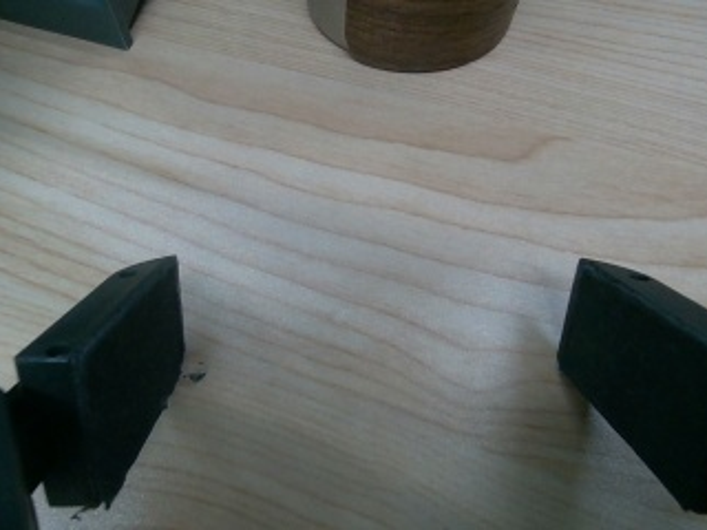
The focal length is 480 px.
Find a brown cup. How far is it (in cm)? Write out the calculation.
Pixel: (405, 36)
Edge pixels: (328, 36), (502, 36)
Span in pixels = 502 - 328 = 174 px
True span ≈ 5.1 cm
Distance from the camera = focal length * true span / span in pixels = 480 * 5.1 / 174 = 14.1 cm
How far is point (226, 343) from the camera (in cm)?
10.5
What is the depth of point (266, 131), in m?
0.132
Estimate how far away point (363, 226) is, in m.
0.118
